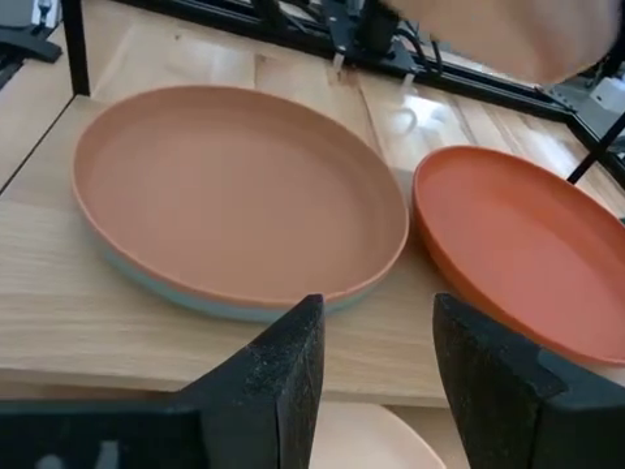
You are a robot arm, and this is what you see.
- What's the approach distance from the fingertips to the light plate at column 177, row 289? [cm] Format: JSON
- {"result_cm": 6.5}
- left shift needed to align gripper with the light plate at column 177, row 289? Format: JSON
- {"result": true}
